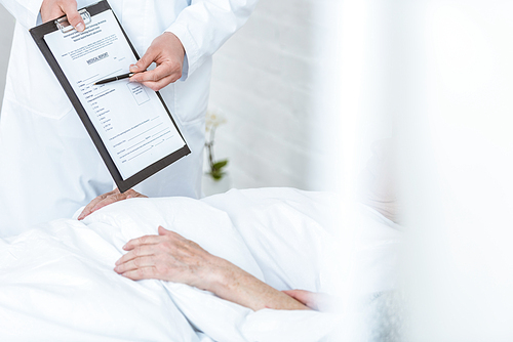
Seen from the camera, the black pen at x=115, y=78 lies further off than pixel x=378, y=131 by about 35 cm.
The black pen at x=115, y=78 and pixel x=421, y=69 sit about 63 cm from each other.
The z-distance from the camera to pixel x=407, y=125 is 95 cm.
